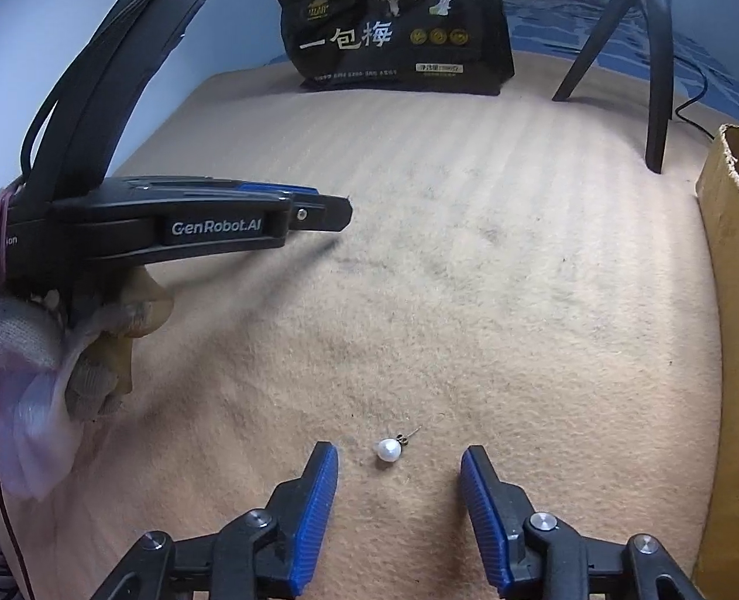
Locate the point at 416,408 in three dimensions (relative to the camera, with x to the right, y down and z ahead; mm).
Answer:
(19, 43, 137)

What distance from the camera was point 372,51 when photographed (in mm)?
311

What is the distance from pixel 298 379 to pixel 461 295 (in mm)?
84

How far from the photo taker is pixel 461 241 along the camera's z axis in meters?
0.181

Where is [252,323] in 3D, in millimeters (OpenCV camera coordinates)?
(-62, 11, 183)

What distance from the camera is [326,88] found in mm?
366

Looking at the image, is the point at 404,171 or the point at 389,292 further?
the point at 404,171

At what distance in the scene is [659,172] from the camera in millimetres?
190

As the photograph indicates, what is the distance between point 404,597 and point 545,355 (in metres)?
0.111

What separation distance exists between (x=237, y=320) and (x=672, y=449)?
0.218m

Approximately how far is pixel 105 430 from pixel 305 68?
40.7 cm

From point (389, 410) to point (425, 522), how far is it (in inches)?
1.85

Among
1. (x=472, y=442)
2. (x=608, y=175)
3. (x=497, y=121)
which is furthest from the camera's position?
(x=497, y=121)

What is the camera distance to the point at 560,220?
176 millimetres

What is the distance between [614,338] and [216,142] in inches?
15.95

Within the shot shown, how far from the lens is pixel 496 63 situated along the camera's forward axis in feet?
0.856

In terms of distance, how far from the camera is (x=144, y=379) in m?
0.184

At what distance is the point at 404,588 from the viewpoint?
0.319 ft

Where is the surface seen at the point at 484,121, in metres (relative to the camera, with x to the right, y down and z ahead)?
(0.087, -0.147, 0.254)

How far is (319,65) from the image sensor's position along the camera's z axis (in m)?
0.349

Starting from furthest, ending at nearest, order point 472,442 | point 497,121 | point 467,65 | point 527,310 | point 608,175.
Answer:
1. point 467,65
2. point 497,121
3. point 608,175
4. point 527,310
5. point 472,442

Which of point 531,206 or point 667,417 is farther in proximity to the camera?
point 531,206

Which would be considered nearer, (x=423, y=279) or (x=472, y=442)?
(x=472, y=442)
